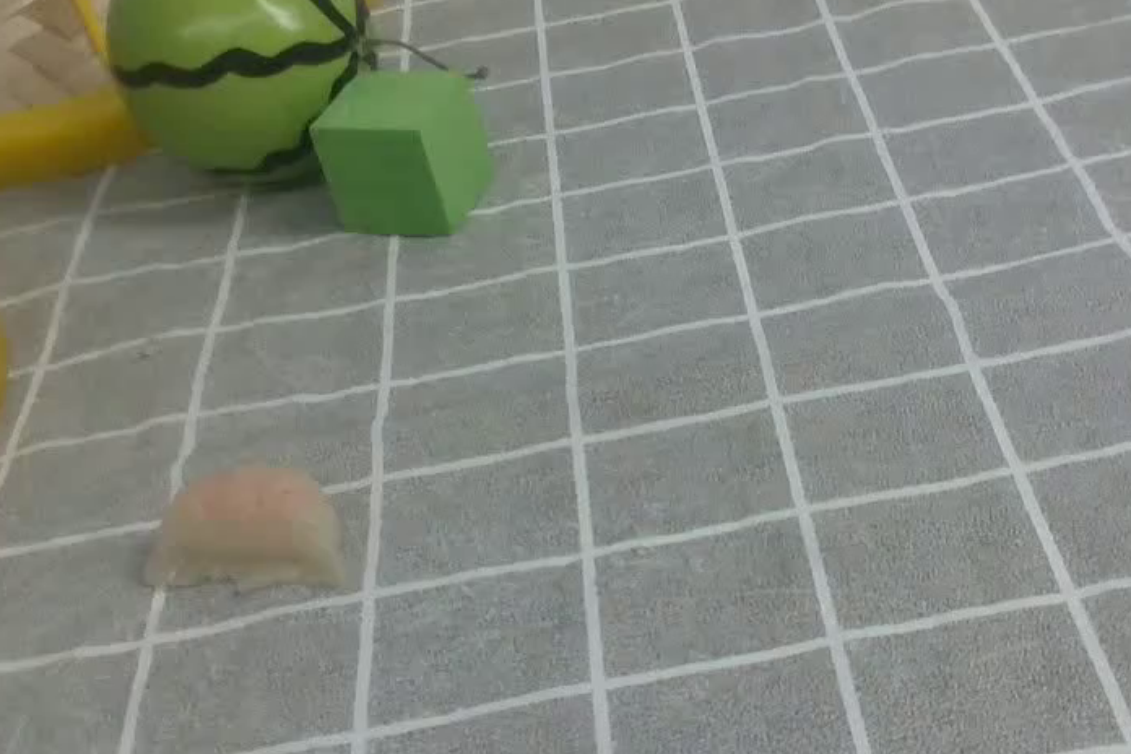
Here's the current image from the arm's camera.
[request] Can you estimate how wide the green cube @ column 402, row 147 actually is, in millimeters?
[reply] Close to 49 mm.
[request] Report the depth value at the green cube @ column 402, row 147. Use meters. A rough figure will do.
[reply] Its depth is about 0.41 m.
